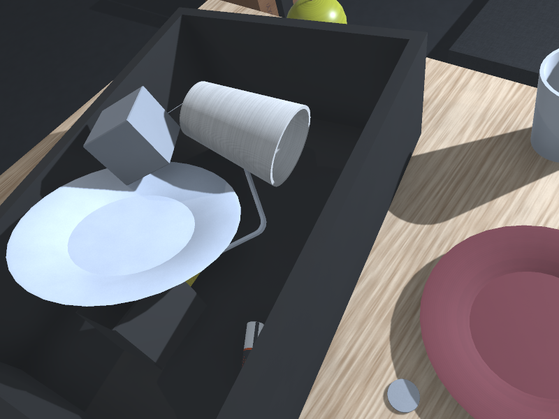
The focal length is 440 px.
Along the camera's viewing axis, the spot at (306,346) is 29.5 cm out.
The block at (133,137) sits 33.9 cm from the camera.
Going straight from the cup at (247,128) to the coin at (403,395) covers 23.0 cm.
